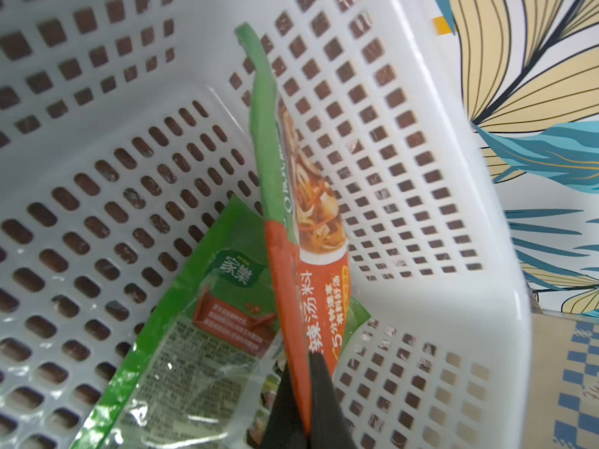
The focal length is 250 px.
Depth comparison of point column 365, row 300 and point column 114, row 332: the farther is point column 365, row 300.
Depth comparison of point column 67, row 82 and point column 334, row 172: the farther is point column 334, row 172.
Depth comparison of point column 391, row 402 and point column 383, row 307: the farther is point column 383, row 307.
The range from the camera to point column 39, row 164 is 10.7cm.
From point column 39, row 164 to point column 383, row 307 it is 20.7cm.
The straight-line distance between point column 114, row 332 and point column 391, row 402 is 15.5cm.
